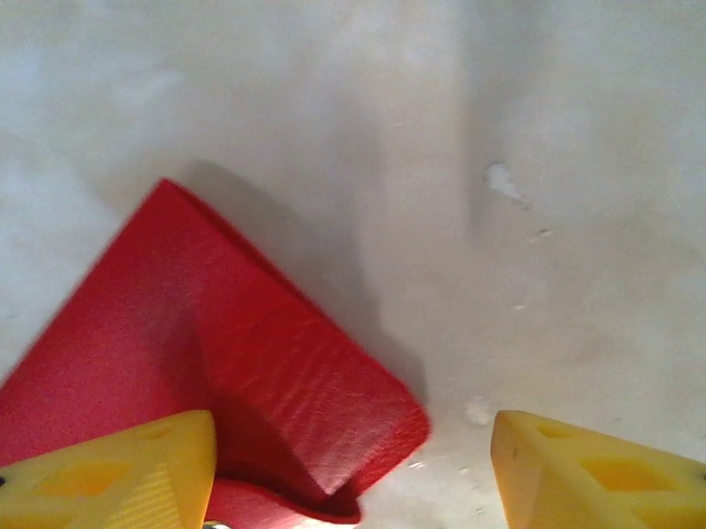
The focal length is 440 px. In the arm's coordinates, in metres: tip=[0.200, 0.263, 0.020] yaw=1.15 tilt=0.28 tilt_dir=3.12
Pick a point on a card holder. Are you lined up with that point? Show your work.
Card holder: pixel (200, 365)
Where the gripper would land: (358, 417)
Error right in the picture ≈ -0.036 m
Error up in the picture ≈ 0.012 m
Picture right, in the arm's axes = (cos(yaw), sin(yaw)) = (cos(1.15), sin(1.15)) = (0.408, 0.913)
Picture up, in the arm's axes = (-sin(yaw), cos(yaw)) = (-0.913, 0.408)
Move = error right * picture right + error up * picture up = -0.036 * (0.408, 0.913) + 0.012 * (-0.913, 0.408) = (-0.026, -0.028) m
Goal = tip + move = (0.200, 0.263) + (-0.026, -0.028) = (0.174, 0.235) m
Length of the move = sqrt((-0.026)^2 + (-0.028)^2) = 0.038 m
Lined up (within 0.02 m)? 0.038 >= 0.02, so no
